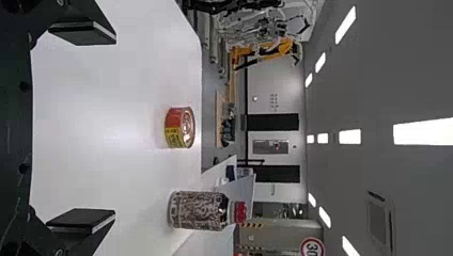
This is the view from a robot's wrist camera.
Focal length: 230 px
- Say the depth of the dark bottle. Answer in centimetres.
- 39.9 cm.
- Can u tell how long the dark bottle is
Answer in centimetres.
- 13.7 cm.
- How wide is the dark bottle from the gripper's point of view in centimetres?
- 6.3 cm.
